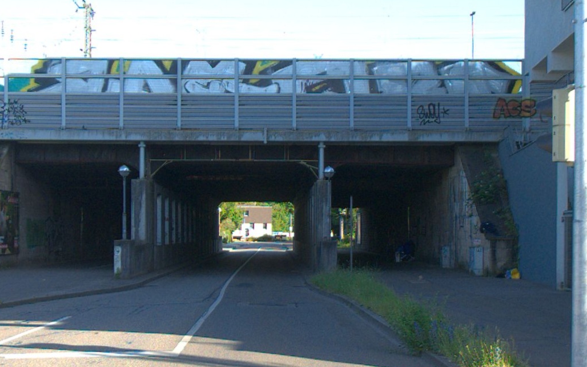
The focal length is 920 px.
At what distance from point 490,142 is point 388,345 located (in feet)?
91.8

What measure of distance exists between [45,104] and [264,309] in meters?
22.3

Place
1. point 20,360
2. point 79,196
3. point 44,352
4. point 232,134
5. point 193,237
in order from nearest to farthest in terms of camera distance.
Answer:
point 20,360 → point 44,352 → point 232,134 → point 79,196 → point 193,237

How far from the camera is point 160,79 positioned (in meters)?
40.4

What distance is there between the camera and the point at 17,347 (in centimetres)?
1363

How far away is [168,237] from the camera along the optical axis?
1861 inches

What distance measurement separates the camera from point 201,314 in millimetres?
19360

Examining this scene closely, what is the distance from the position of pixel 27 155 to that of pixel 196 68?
871 centimetres

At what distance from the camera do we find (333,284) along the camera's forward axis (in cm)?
2821

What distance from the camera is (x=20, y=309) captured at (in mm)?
22632

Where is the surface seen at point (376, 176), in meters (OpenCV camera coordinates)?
(4.59, -0.37, 51.17)

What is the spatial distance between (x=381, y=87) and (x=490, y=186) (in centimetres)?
672

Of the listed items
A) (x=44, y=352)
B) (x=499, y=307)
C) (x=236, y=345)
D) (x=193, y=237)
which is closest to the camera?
(x=44, y=352)

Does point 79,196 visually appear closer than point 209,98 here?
No

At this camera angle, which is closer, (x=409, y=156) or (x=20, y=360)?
(x=20, y=360)

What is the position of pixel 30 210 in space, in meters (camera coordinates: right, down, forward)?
(-12.56, 1.22, 43.97)

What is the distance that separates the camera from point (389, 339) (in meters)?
15.6

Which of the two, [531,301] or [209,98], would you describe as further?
[209,98]

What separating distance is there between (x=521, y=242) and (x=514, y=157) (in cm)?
358

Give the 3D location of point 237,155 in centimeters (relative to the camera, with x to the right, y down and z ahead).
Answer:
(-254, -119, 4207)

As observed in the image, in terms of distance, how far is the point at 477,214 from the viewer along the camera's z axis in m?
37.4

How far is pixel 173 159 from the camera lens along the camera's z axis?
41.9 metres

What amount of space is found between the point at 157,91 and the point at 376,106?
31.3ft
